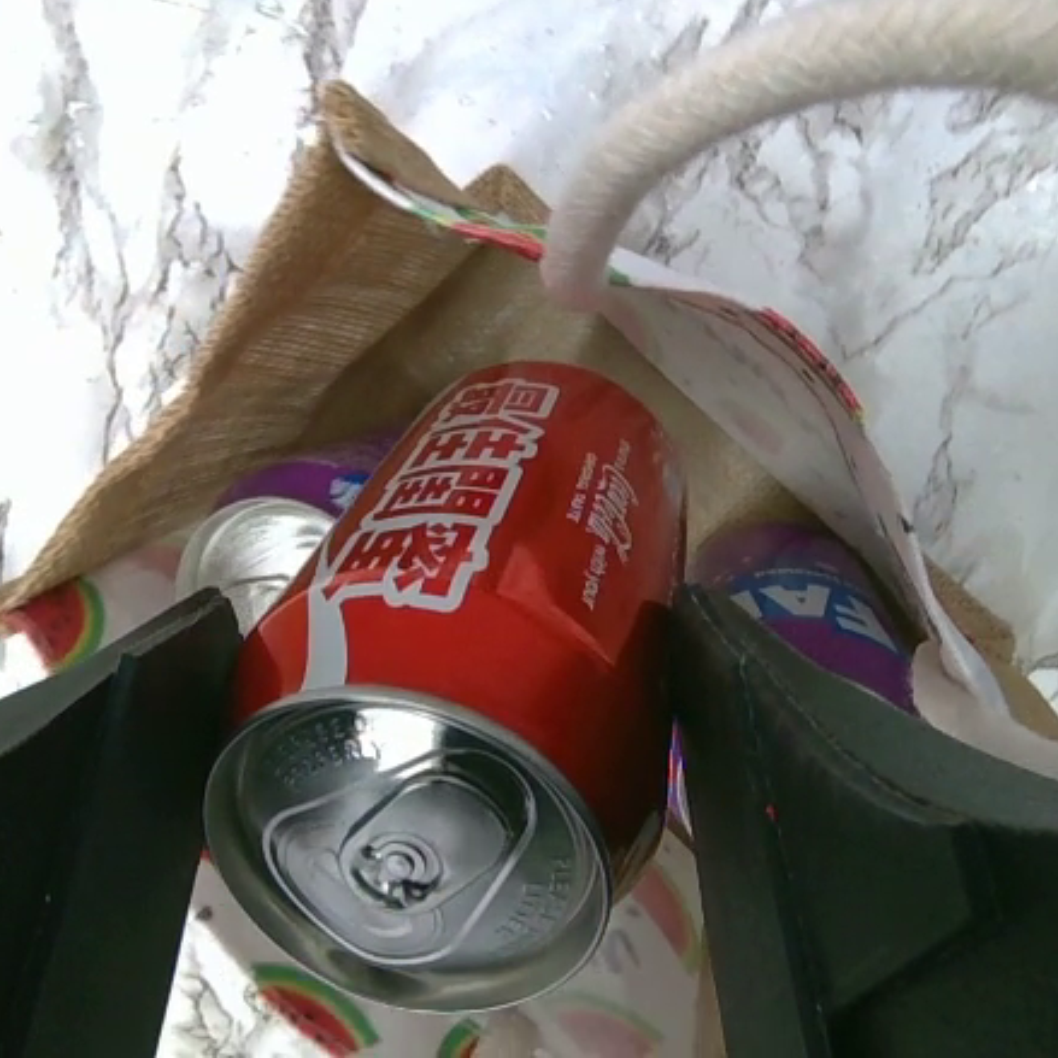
What's the actual width across the red beverage can at (437, 791)? Tell me briefly. -> About 5.7 cm.
Guess how far the red beverage can at (437, 791) is from the lens. Answer in a sentence. -> It's 11.2 cm away.
Report the longest visible dimension of the red beverage can at (437, 791). Answer in a sentence. -> I'd say 11.4 cm.
